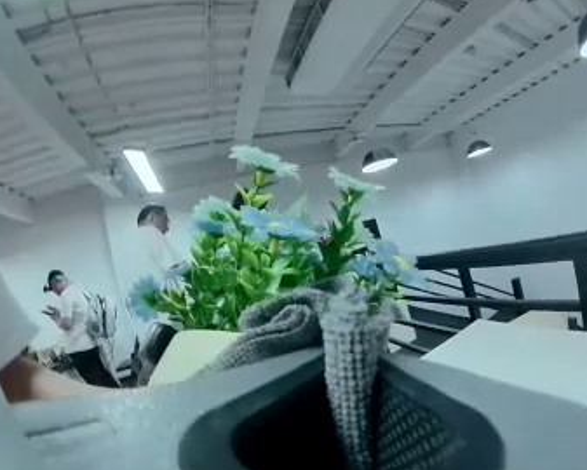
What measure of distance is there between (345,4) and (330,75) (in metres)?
0.855

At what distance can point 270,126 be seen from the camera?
3798mm

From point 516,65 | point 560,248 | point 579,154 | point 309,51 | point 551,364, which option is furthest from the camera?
point 579,154

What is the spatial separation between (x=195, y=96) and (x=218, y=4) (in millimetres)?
1228

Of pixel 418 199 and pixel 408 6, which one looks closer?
pixel 408 6

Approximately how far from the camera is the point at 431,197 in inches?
211.42

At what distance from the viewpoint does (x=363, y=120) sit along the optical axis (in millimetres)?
3806

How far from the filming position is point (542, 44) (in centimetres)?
217.5

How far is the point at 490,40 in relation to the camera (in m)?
2.251

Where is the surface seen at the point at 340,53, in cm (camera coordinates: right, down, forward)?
(34.3, -154.6, 191.7)

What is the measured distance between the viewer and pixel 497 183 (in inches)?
197.20

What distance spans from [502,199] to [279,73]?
5.737 meters

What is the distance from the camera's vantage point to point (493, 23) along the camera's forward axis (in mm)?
1584

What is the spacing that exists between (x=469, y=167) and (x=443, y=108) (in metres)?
2.189

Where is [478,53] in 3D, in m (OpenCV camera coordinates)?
(2.396, -2.495, 2.511)

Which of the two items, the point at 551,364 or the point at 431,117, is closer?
the point at 551,364

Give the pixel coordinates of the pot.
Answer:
(188,354)

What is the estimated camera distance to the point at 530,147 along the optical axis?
4032 millimetres

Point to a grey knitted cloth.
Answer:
[345, 371]
